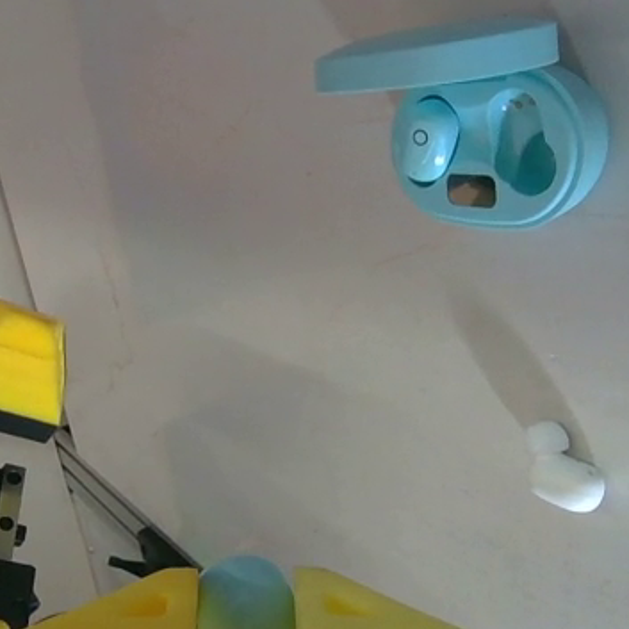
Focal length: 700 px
> Was the camera aimed too far right to have the white earbud located at [565, 480] centred?
(a) no
(b) yes
(a) no
> To swap the white earbud located at [565, 480] and the light blue earbud located at [423, 145], which way should someone at the camera slide the white earbud located at [565, 480], right or left?
(a) right
(b) left
(b) left
> With 12 o'clock as straight ahead, which is closer to the direction of the light blue earbud located at [423, 145] for a viewer in front of the camera looking back at it: 9 o'clock or 3 o'clock?
(a) 3 o'clock
(b) 9 o'clock
(b) 9 o'clock
